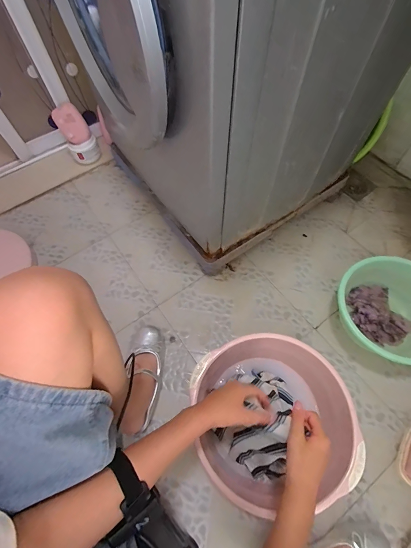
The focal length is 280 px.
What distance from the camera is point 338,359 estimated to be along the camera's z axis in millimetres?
702

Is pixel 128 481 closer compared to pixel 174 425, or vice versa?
pixel 128 481

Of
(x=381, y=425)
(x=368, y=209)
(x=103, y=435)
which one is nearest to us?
(x=103, y=435)

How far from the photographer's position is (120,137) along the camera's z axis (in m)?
0.909

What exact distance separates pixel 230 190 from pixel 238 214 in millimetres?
106

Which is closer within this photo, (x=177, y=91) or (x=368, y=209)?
(x=177, y=91)

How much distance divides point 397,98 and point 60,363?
105.2 centimetres

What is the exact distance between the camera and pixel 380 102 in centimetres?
61.9

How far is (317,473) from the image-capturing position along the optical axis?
385 millimetres

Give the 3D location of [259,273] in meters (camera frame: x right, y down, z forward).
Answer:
(0.159, -0.002, 0.814)

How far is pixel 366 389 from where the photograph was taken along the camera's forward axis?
2.193 feet

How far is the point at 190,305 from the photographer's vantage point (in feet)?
2.540

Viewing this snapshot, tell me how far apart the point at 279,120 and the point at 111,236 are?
0.611 metres

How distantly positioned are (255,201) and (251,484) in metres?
0.596

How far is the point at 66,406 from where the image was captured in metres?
0.292

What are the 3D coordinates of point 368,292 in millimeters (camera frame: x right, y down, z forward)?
(447, 51, 756)

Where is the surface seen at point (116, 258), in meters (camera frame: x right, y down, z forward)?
(-0.273, -0.046, 0.844)

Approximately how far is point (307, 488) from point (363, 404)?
0.368m

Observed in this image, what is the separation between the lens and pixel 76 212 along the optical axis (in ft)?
2.974

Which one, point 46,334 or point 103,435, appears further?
point 103,435

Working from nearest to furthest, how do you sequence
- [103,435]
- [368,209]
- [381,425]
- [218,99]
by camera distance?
[103,435], [218,99], [381,425], [368,209]

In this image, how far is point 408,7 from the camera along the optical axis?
419mm

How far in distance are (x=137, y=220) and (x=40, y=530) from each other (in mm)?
762
